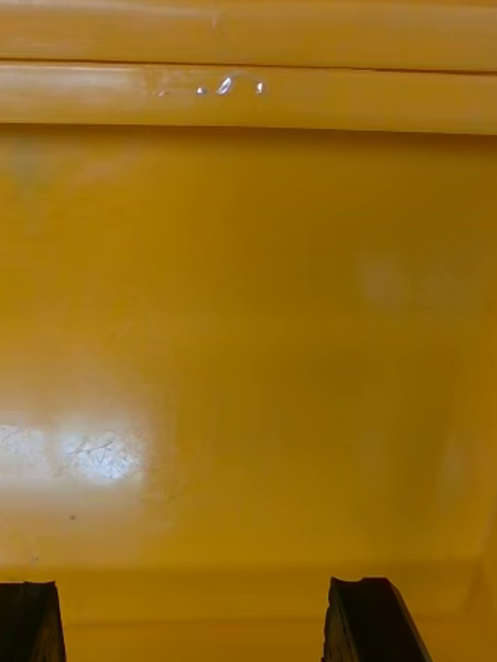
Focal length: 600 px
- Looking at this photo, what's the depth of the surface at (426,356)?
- Around 271 mm
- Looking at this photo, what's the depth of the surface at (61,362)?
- Around 250 mm
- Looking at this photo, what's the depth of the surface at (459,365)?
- Around 275 mm
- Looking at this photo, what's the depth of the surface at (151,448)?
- Around 274 mm
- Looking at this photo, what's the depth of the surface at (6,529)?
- Around 285 mm
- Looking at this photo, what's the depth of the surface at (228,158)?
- Around 222 mm
